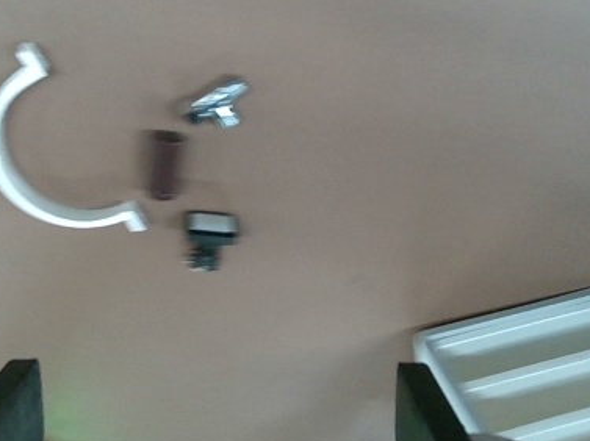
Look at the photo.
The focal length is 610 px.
- wrist-cam fingertip alignment to the white handle rib (millimeters; use signs: + is right and up): -220, 24
- forward gap from the gripper tips along the gripper's pointing direction to the white handle rib (millimeters): 387
